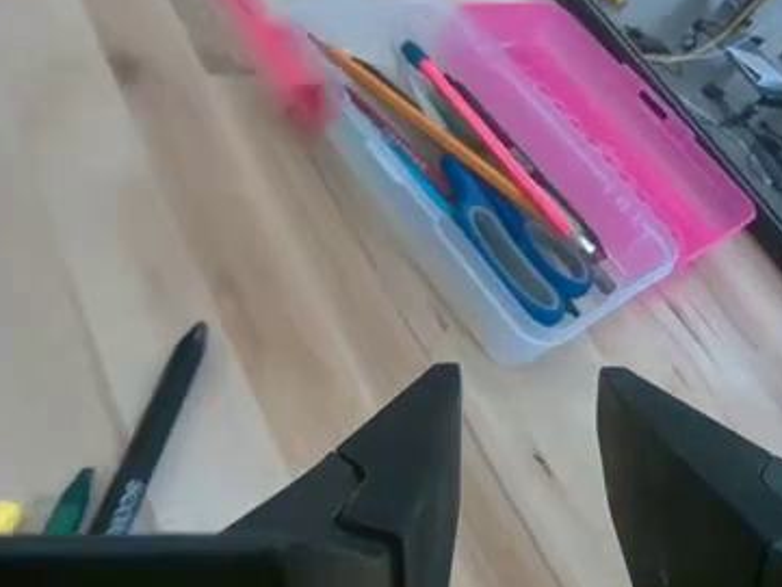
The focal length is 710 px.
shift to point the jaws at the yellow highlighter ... 5.3 inches left and 2.8 inches down.
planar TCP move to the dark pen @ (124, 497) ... 4.3 inches left and 3.0 inches down.
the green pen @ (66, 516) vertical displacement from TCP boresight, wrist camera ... 3.0 inches down.
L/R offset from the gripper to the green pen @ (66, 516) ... 4.8 inches left.
